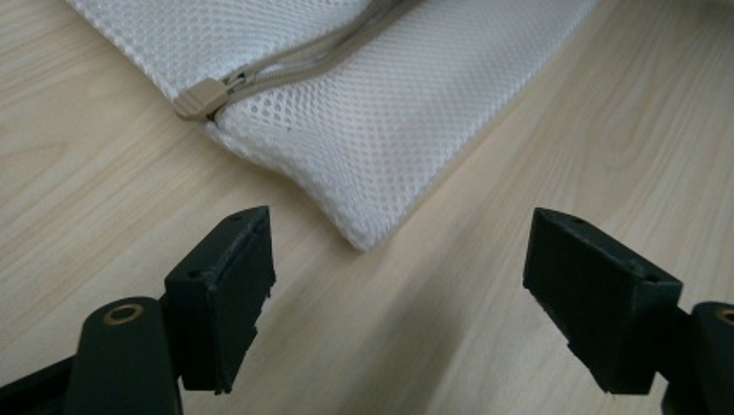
Tell me how far into the scene the spot at (182, 168) sits, measured from the camera. Round it. Tell me briefly.
Close to 14 centimetres.
Tell me how far into the scene the spot at (464, 351) sits, measured from the camera. Round it. Tell me briefly.
Close to 12 centimetres.
Tell me how far into the scene the spot at (644, 80) sits, measured from the camera. Round it. Tell me briefly.
Close to 19 centimetres.
Tell me how far into the scene the spot at (251, 372) sits, measured from the camera. Round it. Tell me briefly.
Close to 11 centimetres.
Tell me how far into the scene the spot at (468, 301) sits, measured from the camera. Round it. Tell me briefly.
Close to 13 centimetres.
Tell me how far into the scene the spot at (589, 101) sits, measured from the camera. Round it. Tell me briefly.
Close to 18 centimetres.
Let me know the depth of the spot at (288, 87). Round it. Tell me briefly.
Estimated at 15 centimetres.
